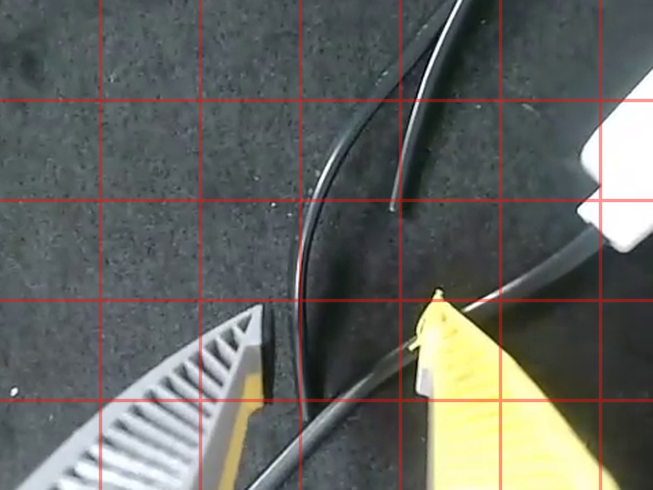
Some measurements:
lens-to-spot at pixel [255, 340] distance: 0.114m
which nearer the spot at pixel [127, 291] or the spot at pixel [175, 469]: The spot at pixel [175, 469]
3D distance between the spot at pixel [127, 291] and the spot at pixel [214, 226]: 0.030m
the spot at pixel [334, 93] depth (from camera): 0.150m
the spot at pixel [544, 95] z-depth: 0.135m
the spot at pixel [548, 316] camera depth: 0.132m
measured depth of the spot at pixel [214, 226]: 0.158m
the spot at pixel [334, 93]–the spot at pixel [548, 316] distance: 0.070m
